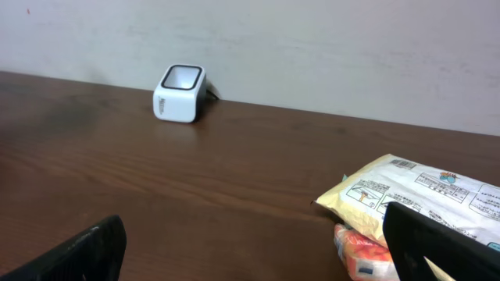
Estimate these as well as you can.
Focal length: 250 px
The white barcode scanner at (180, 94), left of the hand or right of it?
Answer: left
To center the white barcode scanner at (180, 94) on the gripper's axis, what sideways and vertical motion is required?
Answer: left by 135 mm and down by 53 mm
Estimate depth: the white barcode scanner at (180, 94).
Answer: approx. 495 mm
